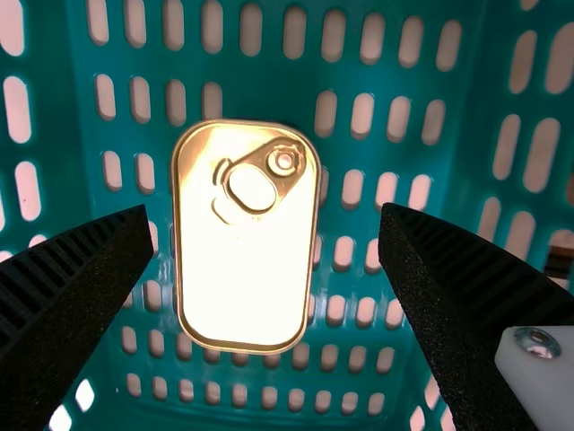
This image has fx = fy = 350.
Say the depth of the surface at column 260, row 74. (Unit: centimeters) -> 17 cm
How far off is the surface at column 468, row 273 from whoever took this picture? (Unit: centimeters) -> 9 cm
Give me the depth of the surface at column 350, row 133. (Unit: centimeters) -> 18 cm
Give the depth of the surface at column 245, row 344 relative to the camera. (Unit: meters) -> 0.16 m
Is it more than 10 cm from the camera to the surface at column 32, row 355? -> no
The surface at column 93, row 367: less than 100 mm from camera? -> no
